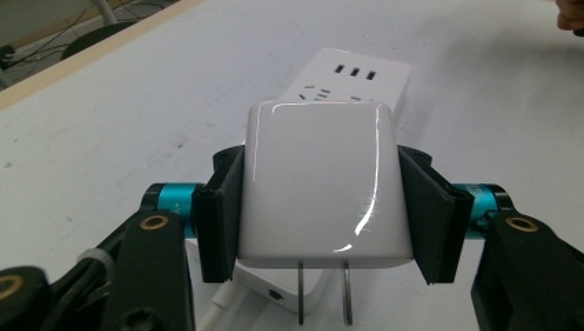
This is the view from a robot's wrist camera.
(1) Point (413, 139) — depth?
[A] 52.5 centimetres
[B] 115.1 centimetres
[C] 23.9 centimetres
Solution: C
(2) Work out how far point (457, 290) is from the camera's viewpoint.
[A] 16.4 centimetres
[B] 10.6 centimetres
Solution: A
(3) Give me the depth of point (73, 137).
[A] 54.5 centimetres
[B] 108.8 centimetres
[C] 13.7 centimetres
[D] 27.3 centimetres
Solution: D
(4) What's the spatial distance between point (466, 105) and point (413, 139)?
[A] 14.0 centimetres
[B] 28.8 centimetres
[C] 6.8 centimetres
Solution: C
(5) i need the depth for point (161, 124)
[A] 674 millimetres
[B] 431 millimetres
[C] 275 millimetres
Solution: C
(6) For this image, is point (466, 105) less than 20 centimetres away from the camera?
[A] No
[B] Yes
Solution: A
